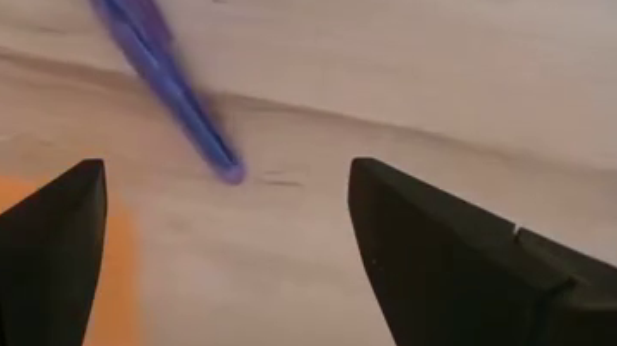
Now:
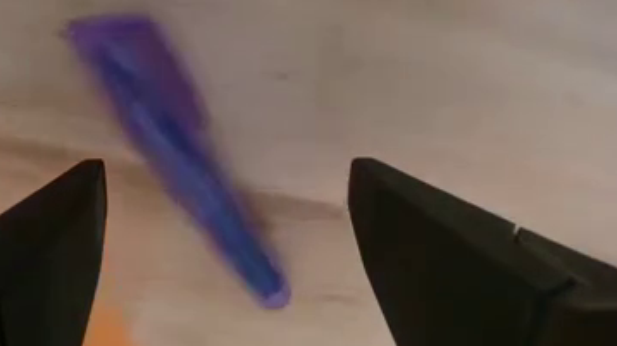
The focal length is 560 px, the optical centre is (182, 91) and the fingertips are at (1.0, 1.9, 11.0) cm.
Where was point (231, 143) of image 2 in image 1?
[194, 52]
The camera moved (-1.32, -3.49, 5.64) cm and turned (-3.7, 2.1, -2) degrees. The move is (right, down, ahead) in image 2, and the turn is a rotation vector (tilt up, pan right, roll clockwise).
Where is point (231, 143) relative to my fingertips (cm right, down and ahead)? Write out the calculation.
Match in image 1: (194, 52)
Lens distortion: small
Corrected for the turn = (194, 52) rotated by (3.7, -2.1, 2) degrees = (175, 16)
Disparity in y = 16 - 143 = -127 px
Pixels from centre = 16 - 91 = -75 px
Depth = (focal length · move down - pixels from centre · move ahead) / disparity = (560 · (-3.49) - (-75) · 5.64) / (-127) = (-1954.4 - (-423)) / (-127) = -1531.4 / (-127) = 12.1 cm
Right of the camera = (x - centre x) · depth / focal length = (231 - 182) · 12.1 / 560 = 1.1 cm
Down from the camera = (y - centre y) · depth / focal length = (143 - 91) · 12.1 / 560 = 1.1 cm
Offset = (right, down, depth) - fingertips = (1.1, 1.1, 12.1) - (1.0, 1.9, 11.0) = (0.1, -0.8, 1.1) cm
Would closing now pinch that exact spot? maybe
